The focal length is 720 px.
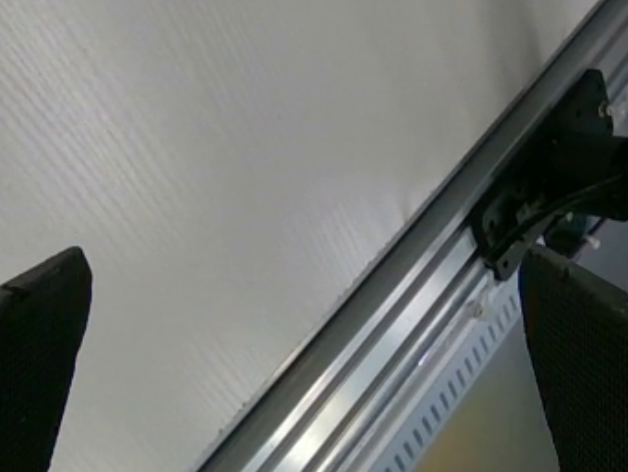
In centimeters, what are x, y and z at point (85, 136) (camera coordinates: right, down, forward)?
(-10.0, -4.4, 31.0)

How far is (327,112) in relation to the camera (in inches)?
16.04

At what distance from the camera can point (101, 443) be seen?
0.347m

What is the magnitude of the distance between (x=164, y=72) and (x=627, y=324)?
271 millimetres

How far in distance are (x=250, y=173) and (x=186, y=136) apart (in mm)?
45

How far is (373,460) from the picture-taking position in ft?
1.611

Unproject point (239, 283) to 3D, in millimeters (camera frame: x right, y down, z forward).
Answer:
(-40, 25, 387)

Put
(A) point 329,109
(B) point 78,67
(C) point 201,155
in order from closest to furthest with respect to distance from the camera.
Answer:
(B) point 78,67
(C) point 201,155
(A) point 329,109

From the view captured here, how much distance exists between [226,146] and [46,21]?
0.358 feet

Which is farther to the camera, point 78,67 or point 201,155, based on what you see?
point 201,155

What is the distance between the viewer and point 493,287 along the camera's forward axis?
1.807 ft

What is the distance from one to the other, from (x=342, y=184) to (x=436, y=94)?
0.102 meters

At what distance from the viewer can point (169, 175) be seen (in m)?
0.343

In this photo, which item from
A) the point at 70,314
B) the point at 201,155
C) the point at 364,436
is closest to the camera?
the point at 70,314

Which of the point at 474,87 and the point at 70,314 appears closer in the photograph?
the point at 70,314

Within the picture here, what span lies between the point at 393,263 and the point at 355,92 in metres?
0.119

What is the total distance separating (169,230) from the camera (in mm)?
349

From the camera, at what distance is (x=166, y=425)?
14.59 inches

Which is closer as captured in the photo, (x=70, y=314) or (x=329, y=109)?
(x=70, y=314)

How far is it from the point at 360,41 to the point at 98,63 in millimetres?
167

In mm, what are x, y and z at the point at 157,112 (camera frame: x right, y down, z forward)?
(-73, -58, 331)

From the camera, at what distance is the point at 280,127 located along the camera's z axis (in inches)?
15.17

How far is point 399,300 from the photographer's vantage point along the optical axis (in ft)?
1.586
